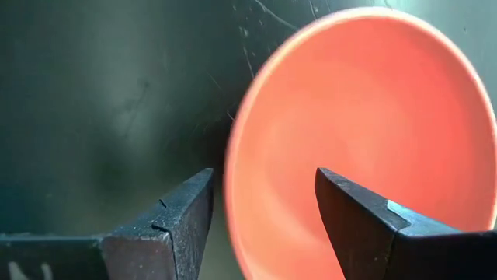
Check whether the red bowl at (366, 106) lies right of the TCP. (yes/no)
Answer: Yes.
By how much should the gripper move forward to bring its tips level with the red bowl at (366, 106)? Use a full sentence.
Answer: Along the tool axis, the red bowl at (366, 106) sits beyond the tool tip by 2.4 in.
